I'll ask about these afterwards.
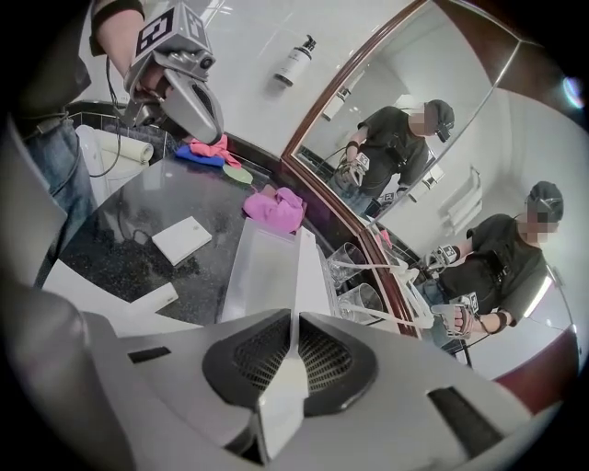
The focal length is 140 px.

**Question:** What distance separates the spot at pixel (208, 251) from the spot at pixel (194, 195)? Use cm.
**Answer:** Roughly 16.1 cm.

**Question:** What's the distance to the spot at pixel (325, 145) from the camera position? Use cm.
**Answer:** Approximately 137.1 cm.

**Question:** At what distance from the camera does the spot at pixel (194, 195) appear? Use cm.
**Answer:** About 27.8 cm from the camera.

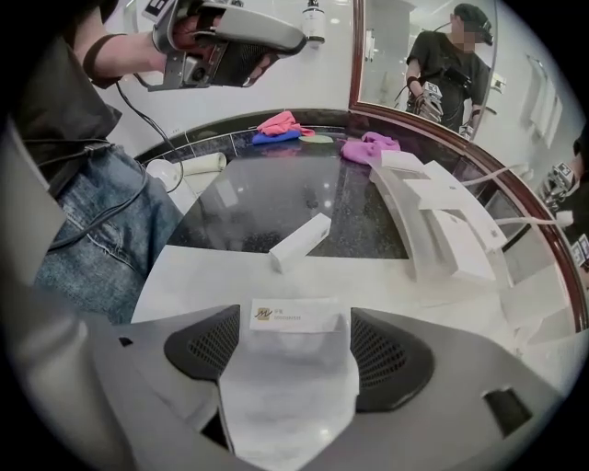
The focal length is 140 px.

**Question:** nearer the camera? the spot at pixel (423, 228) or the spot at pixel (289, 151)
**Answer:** I'd say the spot at pixel (423, 228).

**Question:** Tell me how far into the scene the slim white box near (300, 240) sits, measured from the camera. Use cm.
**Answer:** It's 12.9 cm away.

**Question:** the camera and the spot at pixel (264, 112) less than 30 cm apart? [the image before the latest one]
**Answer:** No

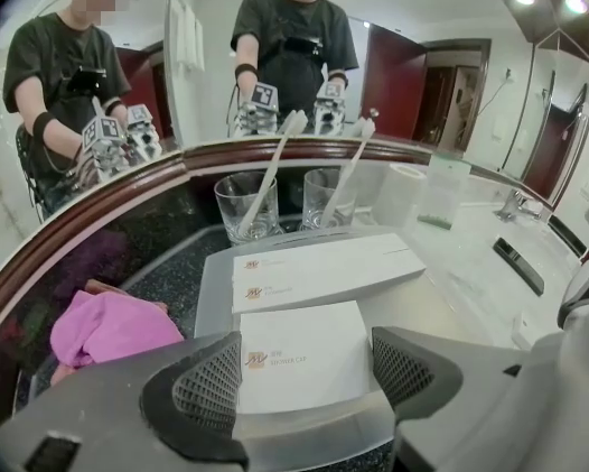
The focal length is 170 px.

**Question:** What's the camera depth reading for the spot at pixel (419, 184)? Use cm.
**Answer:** I'd say 22.8 cm.

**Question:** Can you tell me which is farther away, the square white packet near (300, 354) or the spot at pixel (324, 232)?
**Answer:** The spot at pixel (324, 232) is farther.

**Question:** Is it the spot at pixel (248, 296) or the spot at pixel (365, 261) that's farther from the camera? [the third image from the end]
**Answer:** The farther one is the spot at pixel (365, 261).

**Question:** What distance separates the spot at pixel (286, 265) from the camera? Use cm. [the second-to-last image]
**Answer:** I'd say 13.0 cm.

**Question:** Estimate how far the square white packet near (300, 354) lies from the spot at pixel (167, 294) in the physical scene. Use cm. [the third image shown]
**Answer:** Estimated: 18.7 cm.

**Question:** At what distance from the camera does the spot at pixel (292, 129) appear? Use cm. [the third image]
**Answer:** It's 19.6 cm away.

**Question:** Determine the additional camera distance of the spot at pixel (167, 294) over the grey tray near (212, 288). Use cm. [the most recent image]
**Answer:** Just about 3.1 cm.

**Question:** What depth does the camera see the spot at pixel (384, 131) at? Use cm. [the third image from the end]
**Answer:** Approximately 64.7 cm.

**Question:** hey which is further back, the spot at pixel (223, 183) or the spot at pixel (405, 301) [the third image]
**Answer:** The spot at pixel (223, 183) is farther.

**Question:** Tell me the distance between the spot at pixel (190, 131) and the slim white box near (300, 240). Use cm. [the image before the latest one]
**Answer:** Roughly 75.0 cm in a straight line.

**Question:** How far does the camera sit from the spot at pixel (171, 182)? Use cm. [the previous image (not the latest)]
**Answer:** 39.6 cm from the camera.

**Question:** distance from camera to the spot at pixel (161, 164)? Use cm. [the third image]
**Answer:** Roughly 18.0 cm from the viewpoint.

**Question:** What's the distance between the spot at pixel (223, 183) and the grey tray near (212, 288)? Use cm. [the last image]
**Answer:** Roughly 13.0 cm in a straight line.

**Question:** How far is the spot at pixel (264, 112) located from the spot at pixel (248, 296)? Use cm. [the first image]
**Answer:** I get 52.6 cm.

